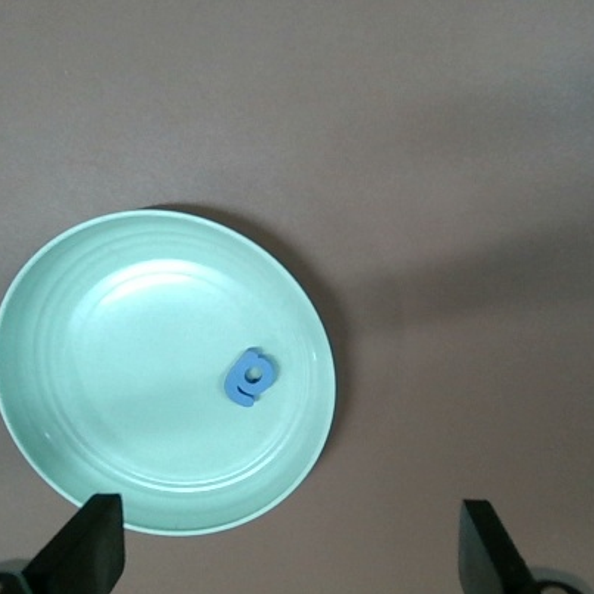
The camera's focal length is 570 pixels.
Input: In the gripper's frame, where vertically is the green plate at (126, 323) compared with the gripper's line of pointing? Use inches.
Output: 1.5 inches up
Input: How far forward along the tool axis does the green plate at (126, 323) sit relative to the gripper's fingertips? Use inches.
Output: roughly 7.2 inches
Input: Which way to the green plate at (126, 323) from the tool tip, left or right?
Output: left
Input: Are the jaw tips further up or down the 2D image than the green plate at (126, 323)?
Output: down
